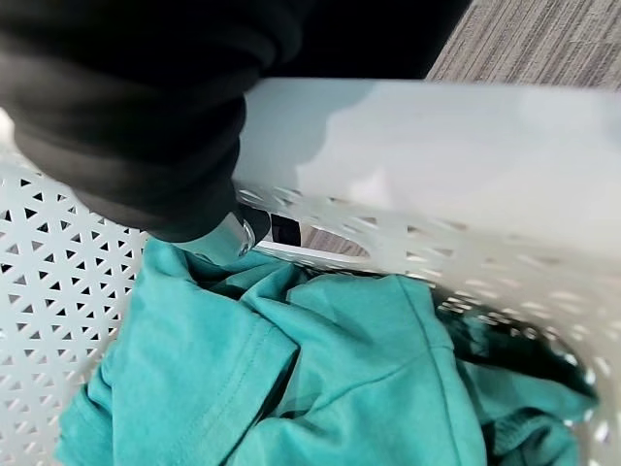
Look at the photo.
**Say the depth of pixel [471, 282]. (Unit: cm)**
8.9cm.

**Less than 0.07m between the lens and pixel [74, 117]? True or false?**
True.

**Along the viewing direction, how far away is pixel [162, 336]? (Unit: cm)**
14.3cm.

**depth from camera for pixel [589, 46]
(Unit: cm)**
62.3cm.

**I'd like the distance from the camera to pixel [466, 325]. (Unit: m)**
0.126m.

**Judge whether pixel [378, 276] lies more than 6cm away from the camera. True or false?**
True.

